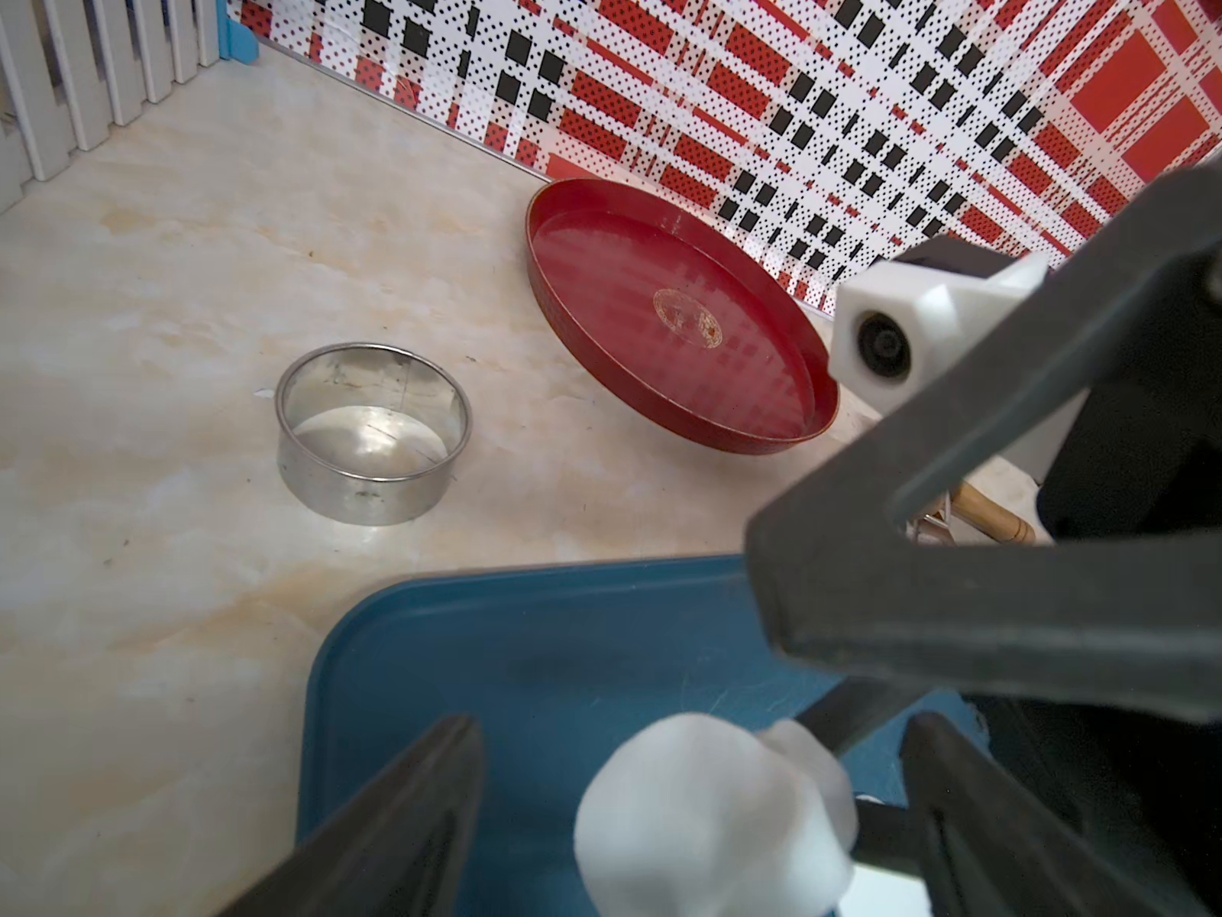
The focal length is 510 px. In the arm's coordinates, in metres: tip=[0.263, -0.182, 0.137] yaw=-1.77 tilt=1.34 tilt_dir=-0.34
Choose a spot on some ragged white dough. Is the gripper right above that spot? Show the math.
Ragged white dough: pixel (716, 813)
Going straight down, the gripper lands at: (671, 754)
Error right in the picture ~ 0.006 m
Error up in the picture ~ -0.009 m
Picture right, in the arm's axes = (cos(yaw), sin(yaw)) = (cos(-1.77), sin(-1.77)) = (-0.198, -0.980)
Picture up, in the arm's axes = (-sin(yaw), cos(yaw)) = (0.980, -0.198)
Move = error right * picture right + error up * picture up = 0.006 * (-0.198, -0.980) + (-0.009) * (0.980, -0.198) = (-0.010, -0.004) m
Goal = tip + move = (0.263, -0.182) + (-0.010, -0.004) = (0.253, -0.186) m
Distance to move = sqrt((-0.010)**2 + (-0.004)**2) = 0.011 m
Lined up (within 0.02 m)? 0.011 < 0.02, so yes
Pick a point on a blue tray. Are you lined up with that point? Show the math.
Blue tray: pixel (569, 654)
Going straight down, the gripper lands at: (671, 754)
Error right in the picture ~ 0.010 m, ignoring height (the point only appears left of the landing spot because of the viewpoint)
Error up in the picture ~ 0.072 m
Picture right, in the arm's axes = (cos(yaw), sin(yaw)) = (cos(-1.77), sin(-1.77)) = (-0.198, -0.980)
Picture up, in the arm's axes = (-sin(yaw), cos(yaw)) = (0.980, -0.198)
Move = error right * picture right + error up * picture up = 0.010 * (-0.198, -0.980) + 0.072 * (0.980, -0.198) = (0.069, -0.024) m
Goal = tip + move = (0.263, -0.182) + (0.069, -0.024) = (0.332, -0.206) m
Distance to move = sqrt(0.069**2 + (-0.024)**2) = 0.073 m
Lined up (within 0.02 m)? 0.073 >= 0.02, so no
